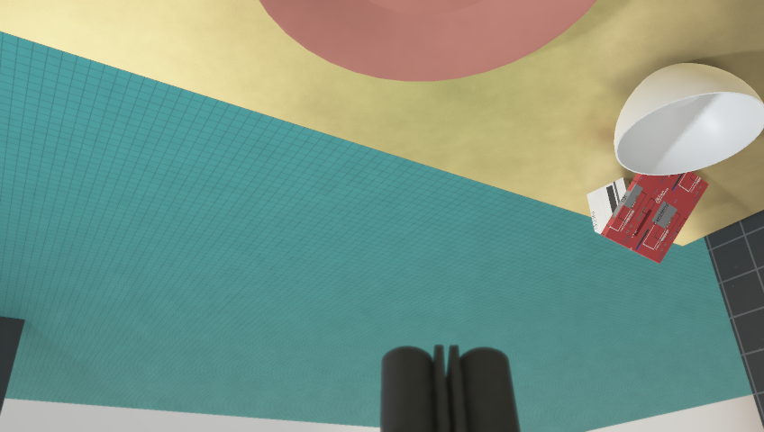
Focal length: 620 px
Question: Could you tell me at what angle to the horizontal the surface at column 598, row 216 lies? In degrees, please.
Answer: 90

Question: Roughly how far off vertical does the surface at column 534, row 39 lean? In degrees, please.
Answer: 71

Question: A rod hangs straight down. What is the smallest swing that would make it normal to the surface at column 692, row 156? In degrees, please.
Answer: 76

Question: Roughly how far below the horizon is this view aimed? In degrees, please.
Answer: 29

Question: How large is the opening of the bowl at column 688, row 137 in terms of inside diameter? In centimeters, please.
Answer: 8.9

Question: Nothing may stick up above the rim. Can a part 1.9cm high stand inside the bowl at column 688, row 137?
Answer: yes

